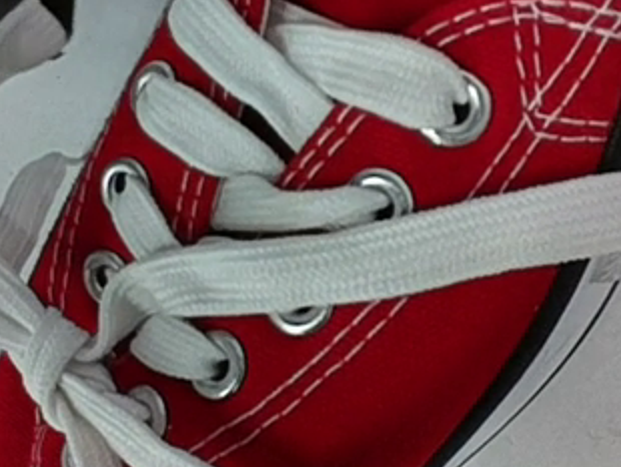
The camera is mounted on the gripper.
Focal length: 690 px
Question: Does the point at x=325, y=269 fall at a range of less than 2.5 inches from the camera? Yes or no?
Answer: No

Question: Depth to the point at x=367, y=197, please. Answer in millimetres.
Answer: 87 millimetres

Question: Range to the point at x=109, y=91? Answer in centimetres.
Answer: 17.3 centimetres

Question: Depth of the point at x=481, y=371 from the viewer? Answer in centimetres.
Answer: 9.3 centimetres

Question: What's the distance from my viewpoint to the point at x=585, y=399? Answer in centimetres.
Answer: 11.6 centimetres

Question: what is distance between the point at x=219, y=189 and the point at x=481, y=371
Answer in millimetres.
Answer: 46 millimetres

